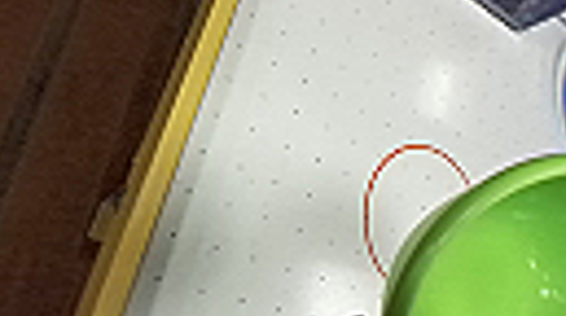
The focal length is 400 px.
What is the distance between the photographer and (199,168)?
24.3 centimetres

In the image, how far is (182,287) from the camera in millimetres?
233

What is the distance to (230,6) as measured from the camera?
0.827 feet

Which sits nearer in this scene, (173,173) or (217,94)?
(173,173)

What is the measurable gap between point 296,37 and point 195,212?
0.146 metres

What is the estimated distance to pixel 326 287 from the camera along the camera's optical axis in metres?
0.274

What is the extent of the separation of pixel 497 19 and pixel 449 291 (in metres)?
0.352

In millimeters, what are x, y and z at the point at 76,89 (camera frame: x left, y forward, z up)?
(478, 952, 158)

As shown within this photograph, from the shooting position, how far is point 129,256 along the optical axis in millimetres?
203

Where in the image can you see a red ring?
[419, 208]

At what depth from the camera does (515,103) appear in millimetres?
398

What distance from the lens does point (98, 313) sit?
0.635 ft

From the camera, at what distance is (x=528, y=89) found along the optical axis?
410 mm

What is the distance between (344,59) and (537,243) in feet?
0.658

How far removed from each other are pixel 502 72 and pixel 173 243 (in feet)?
1.172

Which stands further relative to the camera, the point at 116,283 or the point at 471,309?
the point at 116,283

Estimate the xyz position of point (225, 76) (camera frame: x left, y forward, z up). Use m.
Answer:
(0.037, 0.260, 0.052)

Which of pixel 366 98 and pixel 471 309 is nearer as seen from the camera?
pixel 471 309
